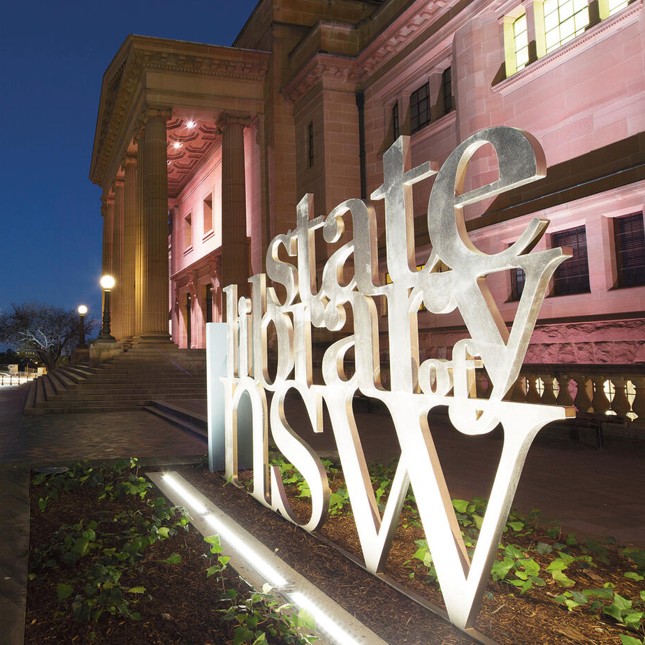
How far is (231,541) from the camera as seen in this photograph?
436 centimetres

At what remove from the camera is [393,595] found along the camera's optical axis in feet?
11.0

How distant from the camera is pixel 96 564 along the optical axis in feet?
11.9

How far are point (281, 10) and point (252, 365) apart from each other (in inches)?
911

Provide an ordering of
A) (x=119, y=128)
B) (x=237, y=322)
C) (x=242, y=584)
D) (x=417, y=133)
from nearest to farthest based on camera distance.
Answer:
(x=242, y=584), (x=237, y=322), (x=417, y=133), (x=119, y=128)

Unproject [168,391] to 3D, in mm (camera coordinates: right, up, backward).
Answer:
(-4755, -2140, -17927)

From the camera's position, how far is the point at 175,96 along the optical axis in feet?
80.9

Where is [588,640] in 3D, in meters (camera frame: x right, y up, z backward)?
(1.30, -1.55, -2.82)

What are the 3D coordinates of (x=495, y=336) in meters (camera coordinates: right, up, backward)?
(0.86, -0.07, -2.87)

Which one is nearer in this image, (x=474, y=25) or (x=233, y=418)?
(x=233, y=418)

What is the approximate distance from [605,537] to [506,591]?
1.39m

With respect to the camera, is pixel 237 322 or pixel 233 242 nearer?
pixel 237 322

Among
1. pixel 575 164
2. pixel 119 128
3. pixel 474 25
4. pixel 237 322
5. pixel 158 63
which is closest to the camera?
pixel 237 322

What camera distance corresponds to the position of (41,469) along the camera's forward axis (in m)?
6.76

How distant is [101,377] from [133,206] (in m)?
13.6

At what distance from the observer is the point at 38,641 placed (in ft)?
9.59

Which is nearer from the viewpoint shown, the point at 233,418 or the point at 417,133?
the point at 233,418

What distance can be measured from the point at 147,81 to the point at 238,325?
2165 cm

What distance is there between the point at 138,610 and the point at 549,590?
239 centimetres

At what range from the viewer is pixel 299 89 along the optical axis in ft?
76.0

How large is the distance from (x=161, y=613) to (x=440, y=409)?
33.3ft

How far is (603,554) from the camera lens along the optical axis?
3.85 metres

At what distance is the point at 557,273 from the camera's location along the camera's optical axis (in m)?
13.6
